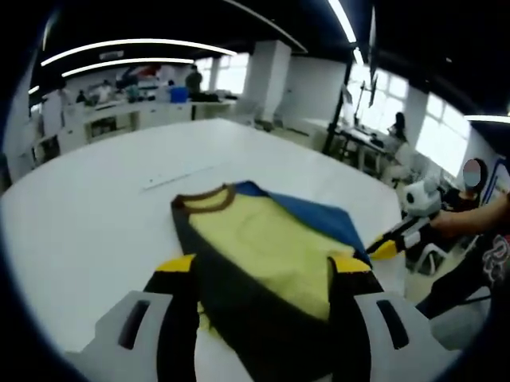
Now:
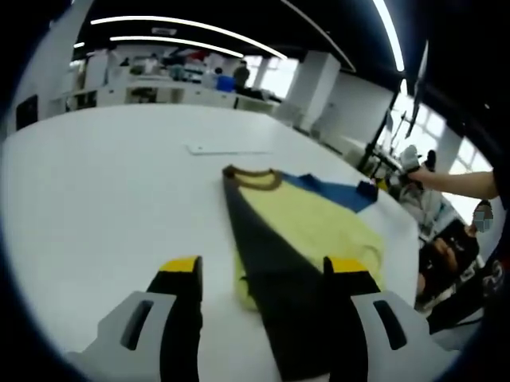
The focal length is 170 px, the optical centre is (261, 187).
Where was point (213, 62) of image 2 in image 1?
[165, 74]
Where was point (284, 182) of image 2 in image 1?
[238, 195]
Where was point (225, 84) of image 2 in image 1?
[178, 96]
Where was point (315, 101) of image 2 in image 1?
[272, 90]
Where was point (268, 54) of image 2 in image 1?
[217, 54]
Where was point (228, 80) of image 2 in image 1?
[181, 91]
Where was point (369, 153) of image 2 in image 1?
[332, 134]
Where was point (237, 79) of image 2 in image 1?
[190, 87]
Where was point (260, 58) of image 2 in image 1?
[210, 59]
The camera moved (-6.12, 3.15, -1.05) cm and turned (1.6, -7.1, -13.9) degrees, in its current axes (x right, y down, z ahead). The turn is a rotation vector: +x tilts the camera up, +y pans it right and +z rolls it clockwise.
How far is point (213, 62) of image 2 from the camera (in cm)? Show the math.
Same point in image 1: (165, 74)
Lens distortion: too large to triangulate
Estimated depth ~ 471.2 cm
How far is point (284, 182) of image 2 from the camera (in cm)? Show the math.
Same point in image 1: (238, 195)
Lens distortion: small
Without the rotation = (238, 195) rotated by (-1.6, 7.1, 13.9) degrees = (257, 196)
Disparity in x = 257 - 284 = -27 px
Pixels from centre = 257 - 261 = -4 px
Depth = (focal length * move right - pixels from centre * move ahead) / disparity = (170 * (-6.12) - (-4) * (-1.05)) / (-27) = (-1040.4 - 4.2) / (-27) = -1044.6 / (-27) = 38.7 cm
